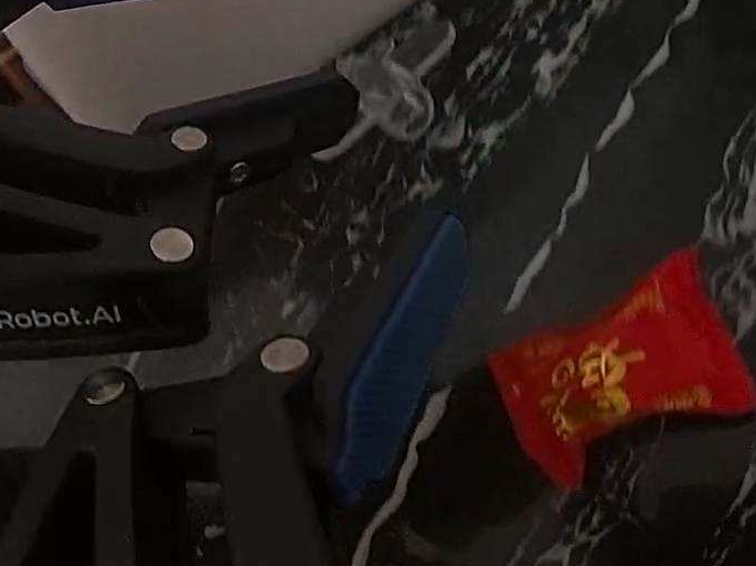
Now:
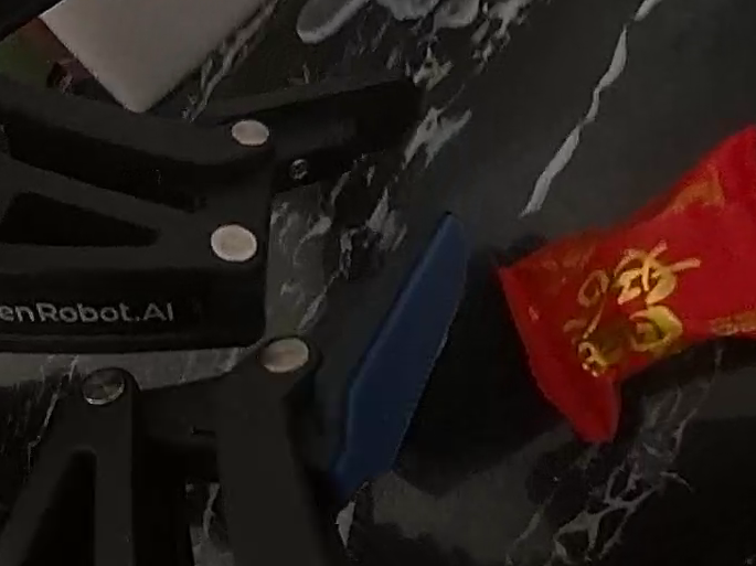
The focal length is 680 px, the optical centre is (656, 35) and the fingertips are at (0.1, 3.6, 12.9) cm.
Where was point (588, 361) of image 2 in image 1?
[560, 428]
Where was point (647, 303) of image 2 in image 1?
[605, 385]
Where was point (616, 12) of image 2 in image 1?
[580, 140]
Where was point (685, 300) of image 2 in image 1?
[634, 383]
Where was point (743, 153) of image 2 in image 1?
[680, 270]
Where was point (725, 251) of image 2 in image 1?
[665, 345]
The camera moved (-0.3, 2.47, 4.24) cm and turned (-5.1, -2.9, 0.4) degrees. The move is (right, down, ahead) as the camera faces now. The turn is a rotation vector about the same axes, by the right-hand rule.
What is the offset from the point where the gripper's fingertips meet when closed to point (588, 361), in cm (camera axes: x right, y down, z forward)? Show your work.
In image 1: (560, 428)
Lens distortion: too large to triangulate
Depth by eye ~ 13.3 cm
Right of the camera ~ -1.5 cm
Down from the camera ~ 7.0 cm
Offset = (right, down, depth) - fingertips = (-1.5, 7.0, 13.3) - (0.1, 3.6, 12.9) = (-1.6, 3.4, 0.4) cm
Between the fingers? no
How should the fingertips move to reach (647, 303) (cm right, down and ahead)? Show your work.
In image 1: (605, 385)
Lens distortion: too large to triangulate
Depth by eye ~ 13.3 cm
Right of the camera ~ -0.2 cm
Down from the camera ~ 5.6 cm
Offset = (right, down, depth) - fingertips = (-0.2, 5.6, 13.3) - (0.1, 3.6, 12.9) = (-0.3, 2.0, 0.4) cm
Between the fingers? no
